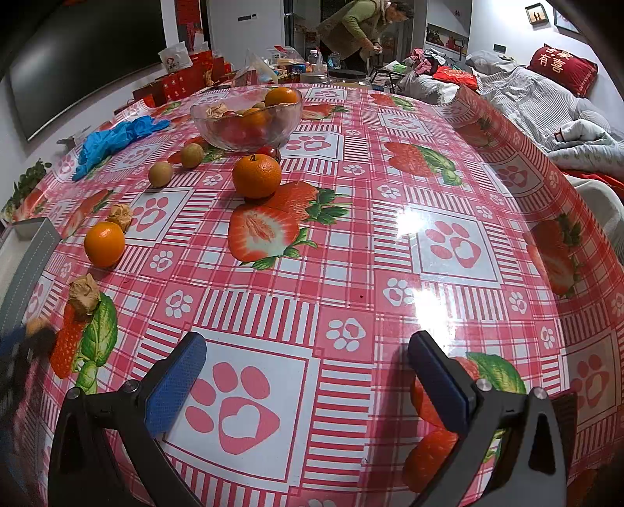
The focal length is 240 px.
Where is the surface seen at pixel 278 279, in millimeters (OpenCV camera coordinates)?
(-15, 7, 137)

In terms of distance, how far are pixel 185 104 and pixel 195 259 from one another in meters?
0.496

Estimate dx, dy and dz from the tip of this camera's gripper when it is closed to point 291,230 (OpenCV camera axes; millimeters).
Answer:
(-10, -61, 30)

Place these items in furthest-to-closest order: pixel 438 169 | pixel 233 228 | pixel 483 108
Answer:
pixel 483 108
pixel 438 169
pixel 233 228

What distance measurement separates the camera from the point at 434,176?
0.203 m

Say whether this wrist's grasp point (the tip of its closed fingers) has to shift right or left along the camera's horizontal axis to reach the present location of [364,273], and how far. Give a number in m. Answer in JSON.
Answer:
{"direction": "right", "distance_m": 0.034}

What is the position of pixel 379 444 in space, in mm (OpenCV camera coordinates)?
(34, 81, 83)

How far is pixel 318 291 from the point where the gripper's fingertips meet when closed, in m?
0.023

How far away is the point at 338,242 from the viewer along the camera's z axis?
0.153m

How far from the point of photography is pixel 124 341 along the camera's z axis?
111 millimetres

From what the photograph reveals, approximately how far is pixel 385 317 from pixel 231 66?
357.1cm

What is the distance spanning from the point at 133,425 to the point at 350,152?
26.2cm

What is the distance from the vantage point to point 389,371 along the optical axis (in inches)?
4.12

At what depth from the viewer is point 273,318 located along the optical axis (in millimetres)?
123

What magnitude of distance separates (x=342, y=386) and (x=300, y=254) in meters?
0.081

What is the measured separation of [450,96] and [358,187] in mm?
1637

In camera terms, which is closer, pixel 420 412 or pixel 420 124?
pixel 420 412

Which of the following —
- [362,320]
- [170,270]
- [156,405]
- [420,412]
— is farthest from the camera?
[170,270]

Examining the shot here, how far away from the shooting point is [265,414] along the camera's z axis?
0.094m

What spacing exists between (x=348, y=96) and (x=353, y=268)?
15.88 inches

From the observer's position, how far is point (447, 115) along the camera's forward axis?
33.3cm

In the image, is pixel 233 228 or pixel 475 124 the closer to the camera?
pixel 233 228

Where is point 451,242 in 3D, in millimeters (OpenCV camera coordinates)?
(108, -18, 152)

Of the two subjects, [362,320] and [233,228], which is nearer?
[362,320]

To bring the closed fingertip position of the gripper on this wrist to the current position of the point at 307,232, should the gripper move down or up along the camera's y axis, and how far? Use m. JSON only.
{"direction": "up", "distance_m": 0.059}

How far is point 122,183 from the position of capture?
0.714ft

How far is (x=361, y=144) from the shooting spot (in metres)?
0.237
